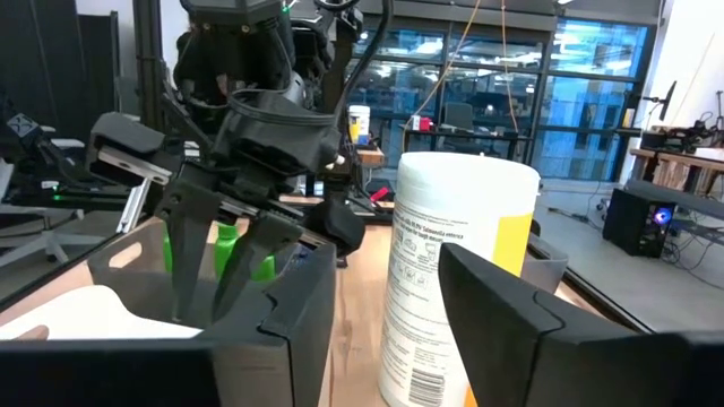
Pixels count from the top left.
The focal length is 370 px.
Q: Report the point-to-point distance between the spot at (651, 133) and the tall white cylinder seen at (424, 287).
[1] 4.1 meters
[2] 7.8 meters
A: [1] 4.1 meters
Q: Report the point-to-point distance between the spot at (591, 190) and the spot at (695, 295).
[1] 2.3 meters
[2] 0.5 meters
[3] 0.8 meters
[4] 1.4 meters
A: [1] 2.3 meters
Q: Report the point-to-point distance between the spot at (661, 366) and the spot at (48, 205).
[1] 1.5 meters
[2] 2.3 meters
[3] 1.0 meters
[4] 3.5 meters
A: [3] 1.0 meters
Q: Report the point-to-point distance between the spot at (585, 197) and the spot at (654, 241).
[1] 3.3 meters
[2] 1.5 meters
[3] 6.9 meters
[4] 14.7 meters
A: [2] 1.5 meters
